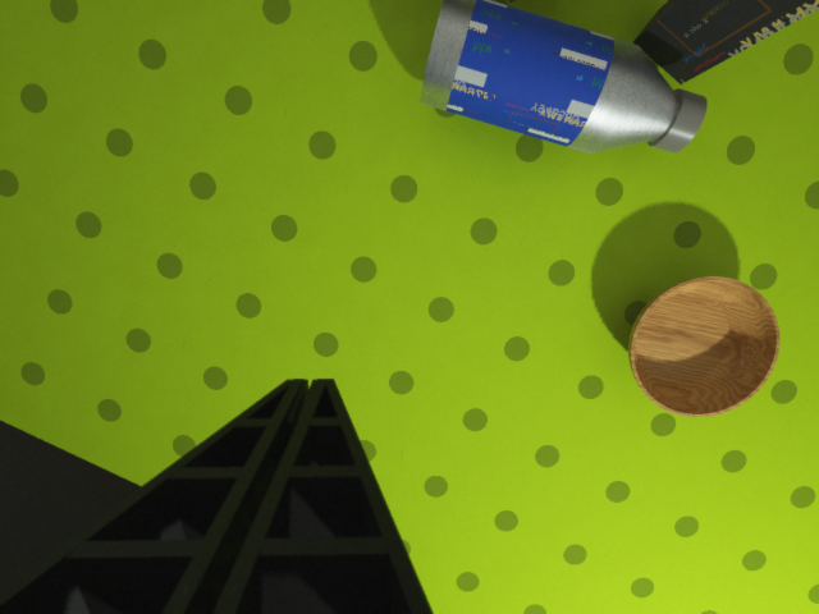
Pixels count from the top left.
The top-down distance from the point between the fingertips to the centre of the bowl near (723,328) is 7.7 inches.
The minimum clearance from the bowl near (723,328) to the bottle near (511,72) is 2.8 inches.
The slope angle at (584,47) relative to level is 23°.
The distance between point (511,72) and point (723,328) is 8.2 inches.
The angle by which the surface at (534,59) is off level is 3°.
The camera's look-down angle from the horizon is 80°.
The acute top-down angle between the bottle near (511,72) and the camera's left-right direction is 16°.
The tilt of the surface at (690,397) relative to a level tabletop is 59°.
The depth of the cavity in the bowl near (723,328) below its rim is 0.9 inches.
